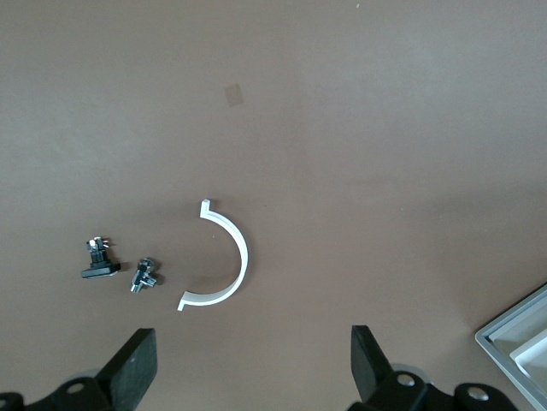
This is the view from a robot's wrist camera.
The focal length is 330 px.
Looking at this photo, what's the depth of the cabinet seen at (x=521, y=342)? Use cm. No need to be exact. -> 52 centimetres, roughly.
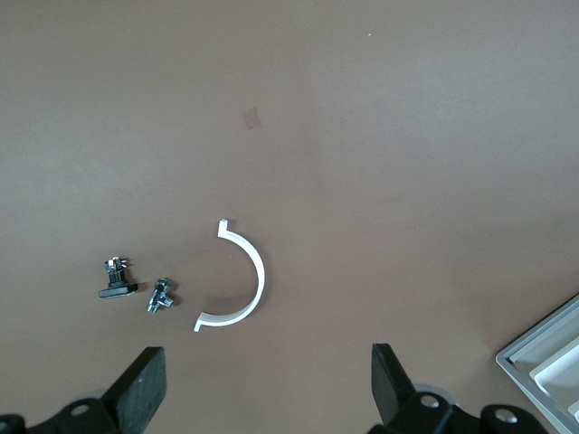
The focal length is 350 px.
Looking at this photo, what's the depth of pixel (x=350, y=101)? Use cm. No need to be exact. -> 53 centimetres, roughly.
